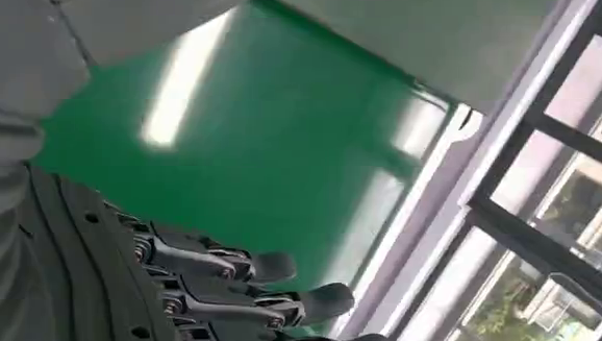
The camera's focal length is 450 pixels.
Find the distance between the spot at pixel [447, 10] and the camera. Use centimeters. around 47 cm
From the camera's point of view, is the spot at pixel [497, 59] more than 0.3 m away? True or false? true
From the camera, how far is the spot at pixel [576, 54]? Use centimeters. around 216 cm
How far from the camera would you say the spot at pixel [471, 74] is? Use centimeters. around 55 cm
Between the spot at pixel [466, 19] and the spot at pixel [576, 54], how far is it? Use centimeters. around 208 cm
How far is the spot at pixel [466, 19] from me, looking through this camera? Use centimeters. around 49 cm
